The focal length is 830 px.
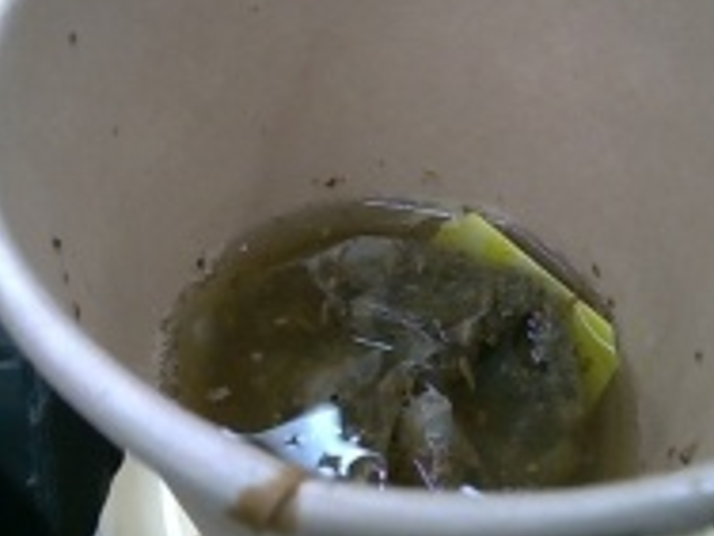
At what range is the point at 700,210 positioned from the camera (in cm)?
9.6

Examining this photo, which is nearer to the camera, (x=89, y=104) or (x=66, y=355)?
(x=66, y=355)

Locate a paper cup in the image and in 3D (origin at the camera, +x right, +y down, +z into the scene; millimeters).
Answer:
(442, 218), at (16, -9, 155)

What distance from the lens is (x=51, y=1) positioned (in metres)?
0.075

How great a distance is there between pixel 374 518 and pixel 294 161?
96 mm

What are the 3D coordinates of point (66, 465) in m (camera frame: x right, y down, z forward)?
(-0.026, 0.017, 0.074)

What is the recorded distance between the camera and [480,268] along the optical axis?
5.66 inches

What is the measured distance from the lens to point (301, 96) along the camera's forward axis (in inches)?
4.90

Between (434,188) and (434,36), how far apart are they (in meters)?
0.039

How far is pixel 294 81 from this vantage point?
0.397 feet

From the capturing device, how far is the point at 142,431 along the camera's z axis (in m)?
0.050

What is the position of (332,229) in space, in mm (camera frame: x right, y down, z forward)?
(-5, -7, 151)

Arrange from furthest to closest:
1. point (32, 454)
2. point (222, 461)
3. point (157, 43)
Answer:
point (157, 43)
point (32, 454)
point (222, 461)

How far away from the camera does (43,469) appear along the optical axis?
0.070 metres

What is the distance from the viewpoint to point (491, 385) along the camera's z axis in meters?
0.123

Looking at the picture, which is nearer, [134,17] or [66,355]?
[66,355]

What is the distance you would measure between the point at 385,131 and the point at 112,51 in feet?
0.201
